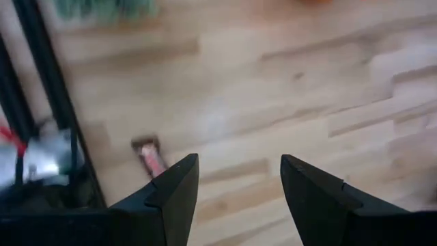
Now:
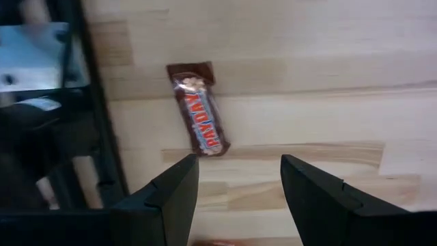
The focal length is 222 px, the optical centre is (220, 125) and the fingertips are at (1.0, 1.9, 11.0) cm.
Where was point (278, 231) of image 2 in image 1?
[224, 234]
